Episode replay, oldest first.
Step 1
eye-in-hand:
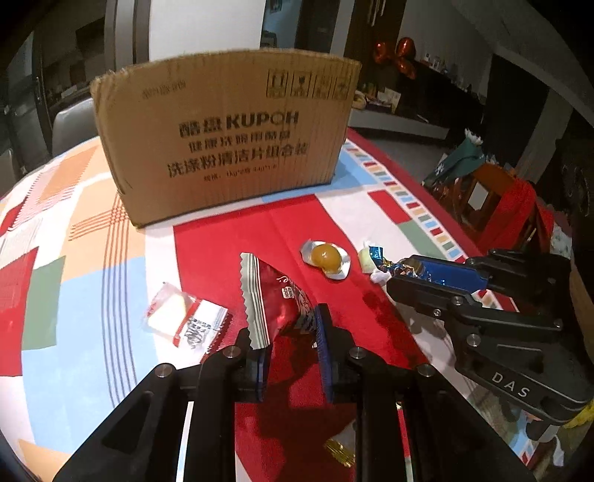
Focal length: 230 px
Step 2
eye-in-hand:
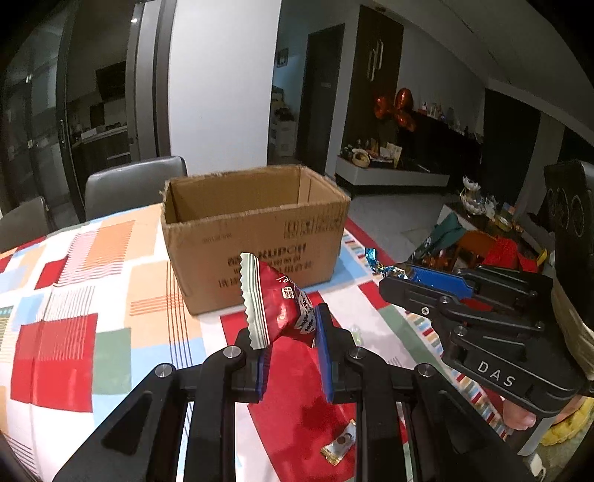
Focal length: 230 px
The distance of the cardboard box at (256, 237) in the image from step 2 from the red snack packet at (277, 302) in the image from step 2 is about 18.0 centimetres.
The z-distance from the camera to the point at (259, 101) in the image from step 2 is 109.2 centimetres.
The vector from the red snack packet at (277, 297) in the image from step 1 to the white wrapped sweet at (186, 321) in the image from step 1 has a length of 9.2 centimetres.
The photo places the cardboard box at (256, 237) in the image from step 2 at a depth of 25.5 centimetres.
